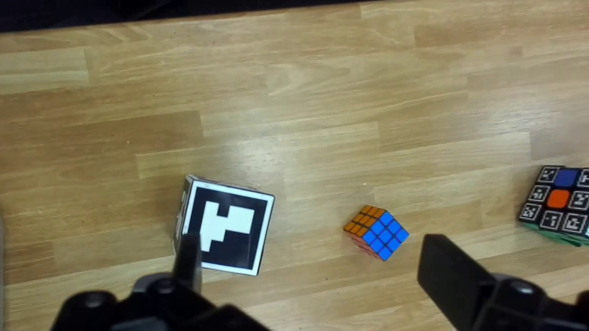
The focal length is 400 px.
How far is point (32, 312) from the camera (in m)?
0.298
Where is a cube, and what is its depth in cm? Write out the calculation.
Pixel: (377, 234)
Edges: (357, 213), (395, 251)
Span in the image = √((395 - 357)² + (251 - 213)²) = 54 px
Real span ≈ 4.1 cm
Distance from the camera = focal length × real span / span in the image = 400 × 4.1 / 54 = 30.4 cm
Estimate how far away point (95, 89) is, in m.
0.287
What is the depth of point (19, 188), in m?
0.286
